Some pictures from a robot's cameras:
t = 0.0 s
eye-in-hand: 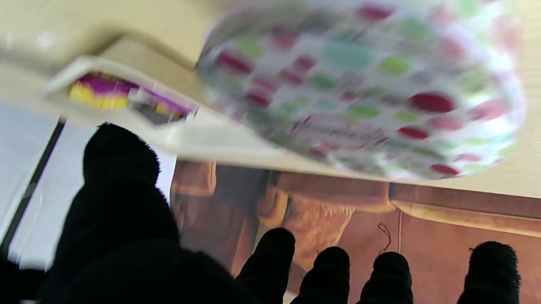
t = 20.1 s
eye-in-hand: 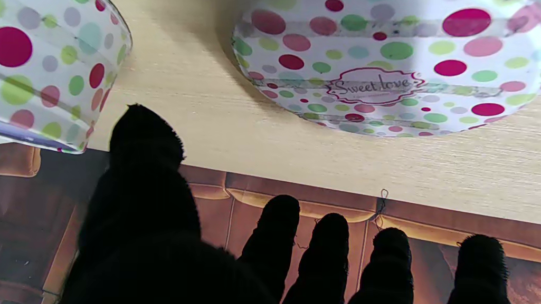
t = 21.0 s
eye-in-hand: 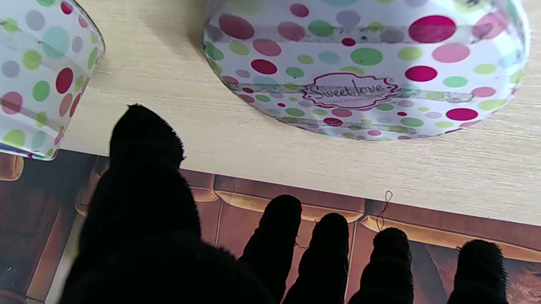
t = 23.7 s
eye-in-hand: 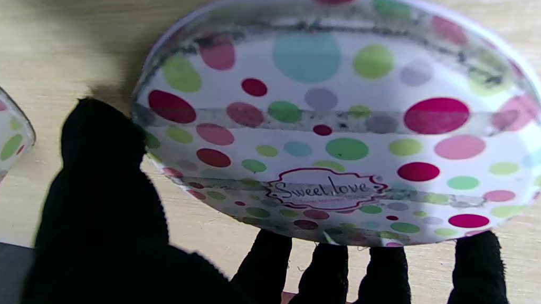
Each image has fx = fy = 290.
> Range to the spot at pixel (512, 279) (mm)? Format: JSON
{"estimate_mm": 194}
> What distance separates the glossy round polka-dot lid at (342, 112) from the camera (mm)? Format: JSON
{"estimate_mm": 64}
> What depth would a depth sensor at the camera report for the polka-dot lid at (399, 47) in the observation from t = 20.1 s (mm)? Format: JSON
{"estimate_mm": 100}
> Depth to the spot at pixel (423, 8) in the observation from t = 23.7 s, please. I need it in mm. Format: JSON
{"estimate_mm": 52}
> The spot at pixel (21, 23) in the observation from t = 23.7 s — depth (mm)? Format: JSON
{"estimate_mm": 80}
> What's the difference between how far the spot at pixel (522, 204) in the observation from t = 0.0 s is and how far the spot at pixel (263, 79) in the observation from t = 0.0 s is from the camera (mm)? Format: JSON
{"estimate_mm": 424}
